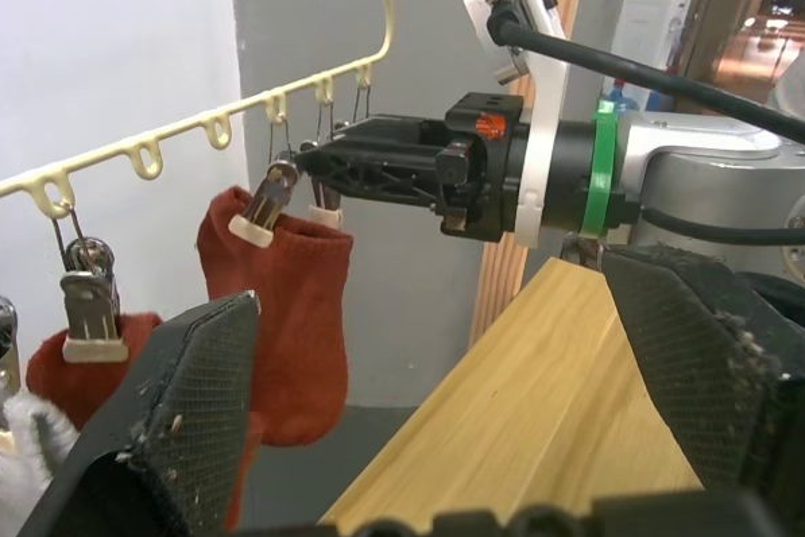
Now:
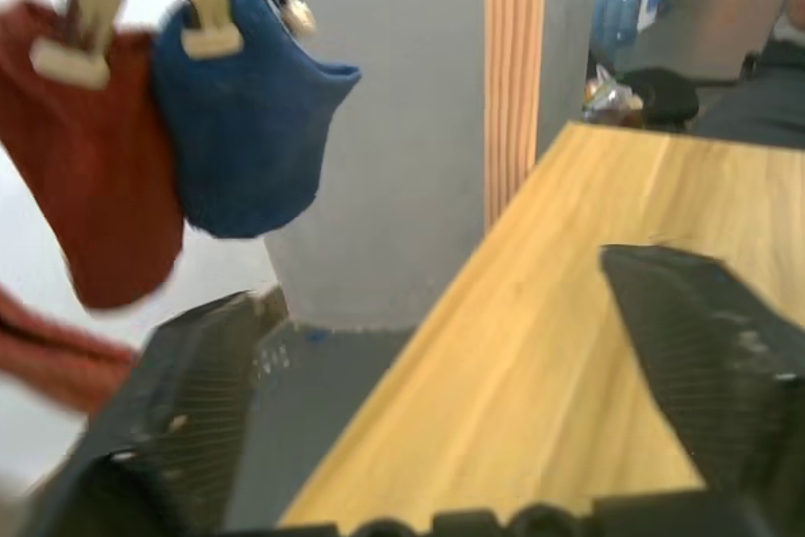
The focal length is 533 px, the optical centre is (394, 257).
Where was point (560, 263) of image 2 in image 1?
[529, 379]
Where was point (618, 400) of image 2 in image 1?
[560, 496]
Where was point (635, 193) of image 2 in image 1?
[597, 329]
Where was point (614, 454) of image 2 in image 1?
out of view
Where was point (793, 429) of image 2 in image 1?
on the gripper
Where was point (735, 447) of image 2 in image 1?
on the gripper
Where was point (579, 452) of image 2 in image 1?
hidden
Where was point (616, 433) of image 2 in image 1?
hidden
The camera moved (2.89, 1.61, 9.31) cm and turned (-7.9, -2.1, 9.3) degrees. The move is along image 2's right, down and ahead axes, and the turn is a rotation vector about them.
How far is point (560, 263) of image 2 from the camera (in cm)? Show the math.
Same point in image 1: (529, 379)
Lens distortion: small
Corrected for the turn = (529, 379) rotated by (7.9, 2.1, -9.3) degrees = (559, 280)
Disparity in y = 280 - 263 = 17 px
Pixels from centre = 280 - 257 = 23 px
Depth = (focal length * move down - pixels from centre * move ahead) / disparity = (533 * 1.61 - 23 * 9.31) / 17 = (858.13 - 214.13) / 17 = 644 / 17 = 37.9 cm
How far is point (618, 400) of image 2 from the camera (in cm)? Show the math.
Same point in image 1: (560, 496)
Lens distortion: small
Corrected for the turn = (560, 496) rotated by (7.9, 2.1, -9.3) degrees = (603, 385)
Disparity in x = 603 - 618 = -15 px
Pixels from centre = 603 - 394 = 209 px
Depth = (focal length * move right - pixels from centre * move ahead) / disparity = (533 * 2.89 - 209 * 9.31) / (-15) = (1540.37 - 1945.79) / (-15) = -405.42 / (-15) = 27.0 cm
